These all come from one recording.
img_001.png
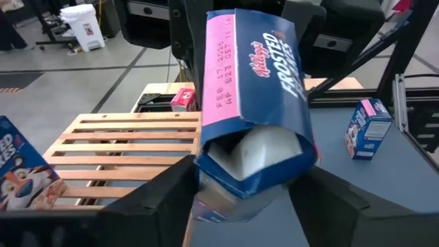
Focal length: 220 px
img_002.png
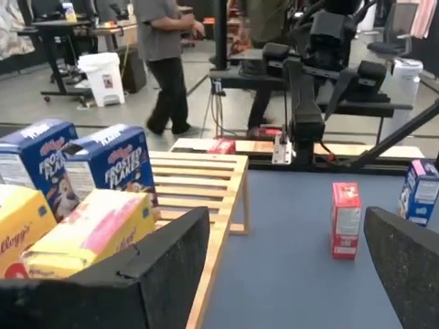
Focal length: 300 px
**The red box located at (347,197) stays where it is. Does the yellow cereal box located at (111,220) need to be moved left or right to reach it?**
right

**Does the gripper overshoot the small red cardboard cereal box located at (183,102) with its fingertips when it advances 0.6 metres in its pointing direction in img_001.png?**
Yep.

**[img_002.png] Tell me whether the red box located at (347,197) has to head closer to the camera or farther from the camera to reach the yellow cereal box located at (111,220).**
closer

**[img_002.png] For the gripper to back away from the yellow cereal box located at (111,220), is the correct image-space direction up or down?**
up

